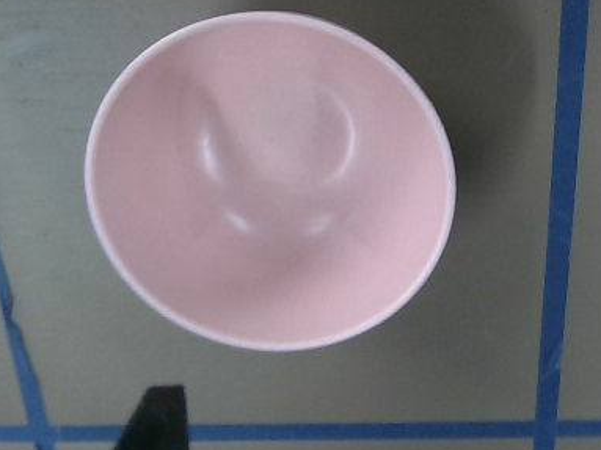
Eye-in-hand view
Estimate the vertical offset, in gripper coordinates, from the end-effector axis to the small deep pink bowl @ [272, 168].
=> up: 31 millimetres
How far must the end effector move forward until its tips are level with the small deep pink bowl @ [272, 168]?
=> about 134 millimetres
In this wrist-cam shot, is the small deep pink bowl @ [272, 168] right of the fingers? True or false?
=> false
